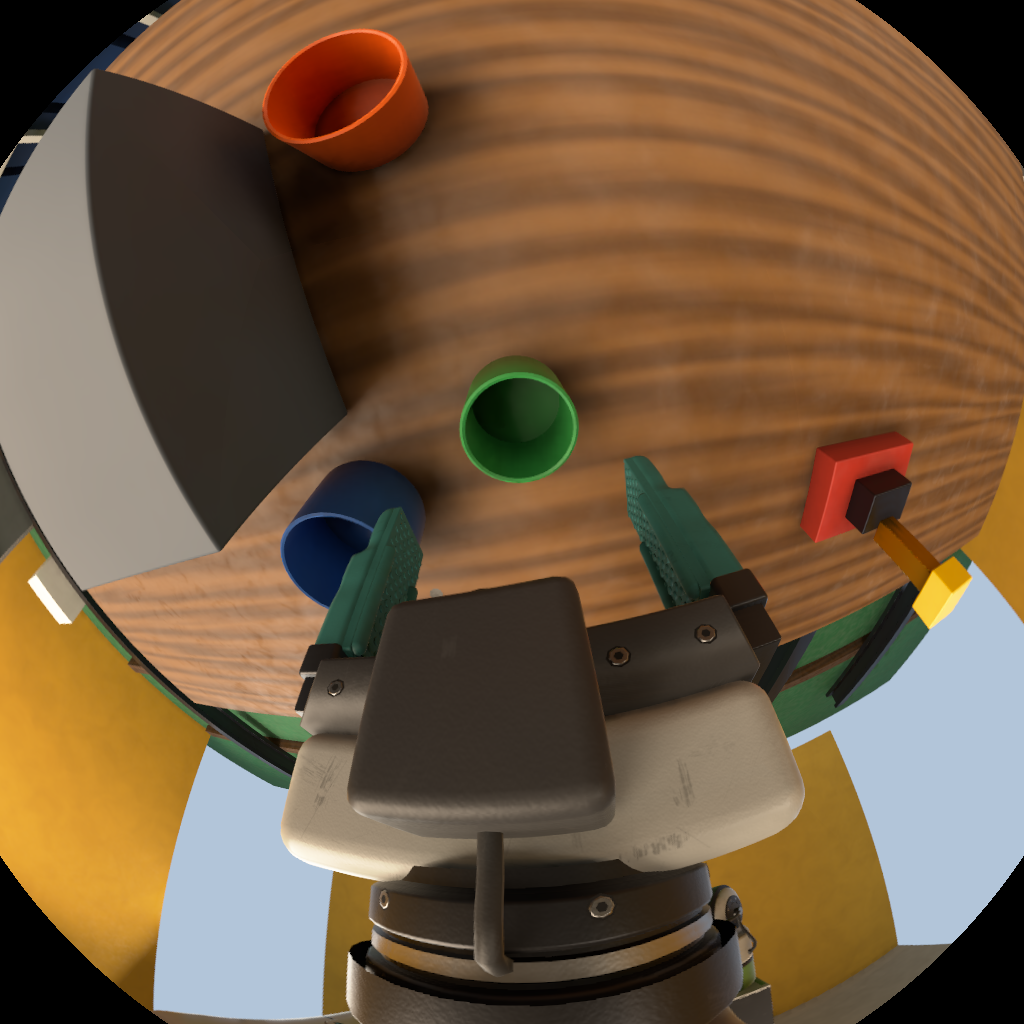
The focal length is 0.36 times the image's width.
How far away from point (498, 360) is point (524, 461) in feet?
0.208

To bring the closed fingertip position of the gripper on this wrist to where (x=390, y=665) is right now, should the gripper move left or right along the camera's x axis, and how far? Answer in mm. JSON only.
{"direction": "left", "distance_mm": 19}

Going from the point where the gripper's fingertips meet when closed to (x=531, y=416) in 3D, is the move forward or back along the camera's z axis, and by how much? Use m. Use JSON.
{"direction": "forward", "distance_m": 0.079}

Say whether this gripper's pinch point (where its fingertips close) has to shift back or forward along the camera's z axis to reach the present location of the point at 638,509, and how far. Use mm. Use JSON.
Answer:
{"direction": "back", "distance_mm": 20}

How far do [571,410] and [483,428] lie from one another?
76mm

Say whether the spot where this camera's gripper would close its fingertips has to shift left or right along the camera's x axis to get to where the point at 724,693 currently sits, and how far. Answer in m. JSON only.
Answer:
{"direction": "right", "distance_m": 0.034}

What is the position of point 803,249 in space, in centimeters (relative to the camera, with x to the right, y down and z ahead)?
(21.2, -19.1, 16.2)

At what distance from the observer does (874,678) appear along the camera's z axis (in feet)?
9.150

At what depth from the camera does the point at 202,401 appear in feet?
0.344

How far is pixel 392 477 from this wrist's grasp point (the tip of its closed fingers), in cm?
12.5

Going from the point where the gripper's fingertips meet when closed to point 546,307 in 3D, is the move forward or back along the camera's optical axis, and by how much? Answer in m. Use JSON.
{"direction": "forward", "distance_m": 0.042}

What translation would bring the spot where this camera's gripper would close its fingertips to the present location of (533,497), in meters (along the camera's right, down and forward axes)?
(0.014, -0.010, 0.116)

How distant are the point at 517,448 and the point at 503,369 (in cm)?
6.5

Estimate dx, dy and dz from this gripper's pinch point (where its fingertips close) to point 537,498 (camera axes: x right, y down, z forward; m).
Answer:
(0.017, -0.009, 0.117)

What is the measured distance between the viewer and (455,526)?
0.287m

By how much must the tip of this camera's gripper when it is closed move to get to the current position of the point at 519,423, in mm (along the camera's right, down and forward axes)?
(3, -57, 81)

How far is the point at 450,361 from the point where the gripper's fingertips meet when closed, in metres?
0.118

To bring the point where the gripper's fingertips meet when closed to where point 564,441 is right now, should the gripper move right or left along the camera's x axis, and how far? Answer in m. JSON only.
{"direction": "right", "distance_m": 0.028}

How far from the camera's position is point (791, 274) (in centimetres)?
17.5

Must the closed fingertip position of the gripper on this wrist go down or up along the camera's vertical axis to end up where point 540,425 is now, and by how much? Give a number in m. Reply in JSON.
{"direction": "up", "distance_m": 0.056}
